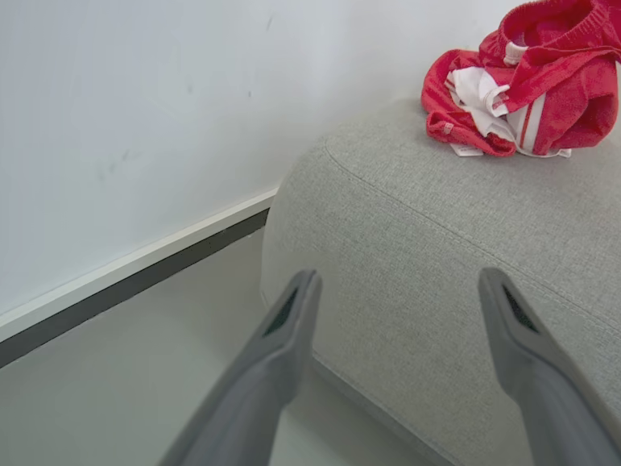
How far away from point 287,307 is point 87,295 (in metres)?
0.53

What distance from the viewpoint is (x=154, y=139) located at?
521mm

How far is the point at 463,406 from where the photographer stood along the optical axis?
319mm

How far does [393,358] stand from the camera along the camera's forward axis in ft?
1.16

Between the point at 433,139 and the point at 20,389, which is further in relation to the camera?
the point at 20,389

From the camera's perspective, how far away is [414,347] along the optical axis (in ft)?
1.08

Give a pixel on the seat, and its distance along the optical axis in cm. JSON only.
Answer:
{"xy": [599, 264], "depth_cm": 26.6}

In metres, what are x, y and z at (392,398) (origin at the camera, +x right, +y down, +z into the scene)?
(0.082, 0.168, 0.382)

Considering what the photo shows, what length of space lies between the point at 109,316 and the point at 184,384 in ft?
0.51

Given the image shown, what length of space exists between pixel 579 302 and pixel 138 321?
1.797 feet

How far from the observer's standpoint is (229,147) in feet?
2.03

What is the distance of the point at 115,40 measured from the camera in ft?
1.42

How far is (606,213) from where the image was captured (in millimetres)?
299

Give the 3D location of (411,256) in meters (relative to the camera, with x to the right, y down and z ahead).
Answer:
(0.083, 0.019, 0.315)

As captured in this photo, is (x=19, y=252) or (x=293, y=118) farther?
(x=293, y=118)

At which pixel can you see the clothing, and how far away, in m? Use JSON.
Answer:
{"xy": [544, 95], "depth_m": 0.309}

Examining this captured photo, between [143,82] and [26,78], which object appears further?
[143,82]

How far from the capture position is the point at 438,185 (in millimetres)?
326

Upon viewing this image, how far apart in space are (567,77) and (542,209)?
4.50 inches
